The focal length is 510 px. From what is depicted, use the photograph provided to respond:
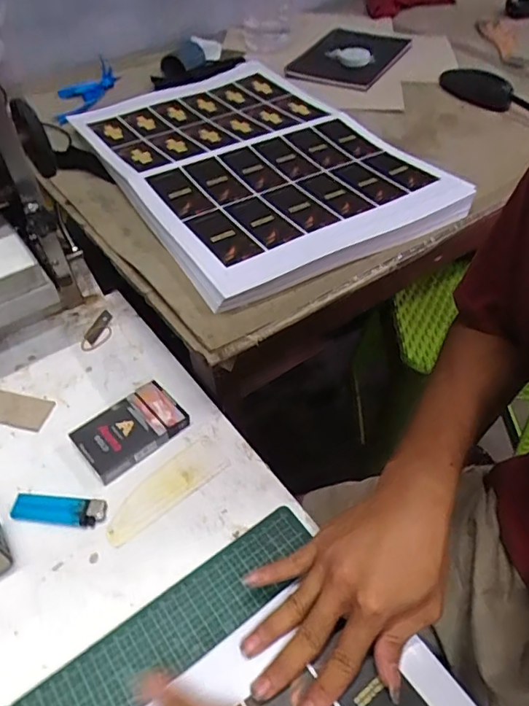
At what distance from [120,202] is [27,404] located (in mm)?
278

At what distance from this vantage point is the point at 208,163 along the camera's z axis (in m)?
0.626

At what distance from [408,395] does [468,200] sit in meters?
0.597

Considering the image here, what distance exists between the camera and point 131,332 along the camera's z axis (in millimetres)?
604

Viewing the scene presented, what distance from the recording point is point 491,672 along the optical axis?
1.492ft

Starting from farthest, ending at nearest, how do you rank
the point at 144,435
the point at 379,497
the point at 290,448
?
the point at 290,448 > the point at 144,435 > the point at 379,497

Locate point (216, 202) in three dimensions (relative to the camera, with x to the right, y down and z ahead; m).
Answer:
(-0.053, -0.168, 0.575)

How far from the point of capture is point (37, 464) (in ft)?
1.602

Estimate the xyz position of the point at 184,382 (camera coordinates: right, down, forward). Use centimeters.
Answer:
(-8.6, 3.2, 55.4)

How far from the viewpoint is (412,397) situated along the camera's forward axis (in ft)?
3.635

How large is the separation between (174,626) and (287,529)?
116mm

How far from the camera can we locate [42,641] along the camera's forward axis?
38.7 centimetres

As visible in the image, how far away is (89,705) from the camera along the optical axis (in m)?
0.360

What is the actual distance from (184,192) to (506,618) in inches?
22.03

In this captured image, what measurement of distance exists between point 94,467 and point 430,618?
0.305 m

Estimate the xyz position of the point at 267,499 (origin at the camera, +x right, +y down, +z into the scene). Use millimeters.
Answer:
(2, 130, 459)

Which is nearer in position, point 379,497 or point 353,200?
point 379,497

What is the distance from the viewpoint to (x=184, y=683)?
0.352 m

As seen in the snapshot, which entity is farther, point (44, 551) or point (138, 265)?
point (138, 265)

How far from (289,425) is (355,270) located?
890mm

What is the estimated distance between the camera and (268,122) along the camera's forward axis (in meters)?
0.700

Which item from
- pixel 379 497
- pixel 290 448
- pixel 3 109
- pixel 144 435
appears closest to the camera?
pixel 379 497

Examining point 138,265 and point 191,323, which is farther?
point 138,265
